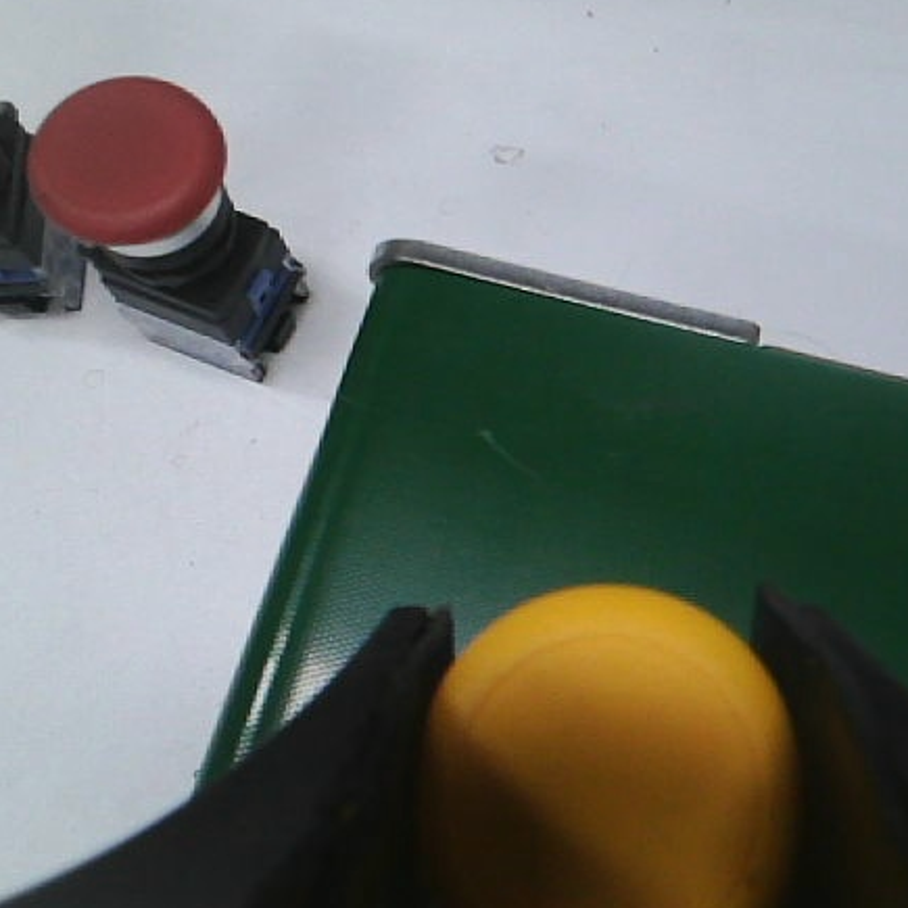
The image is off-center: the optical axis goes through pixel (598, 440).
Input: What are the camera-frame x, y, z coordinates of the red button, in m? The axes are x right, y down, z forward.
Output: (-0.097, -0.056, 0.211)
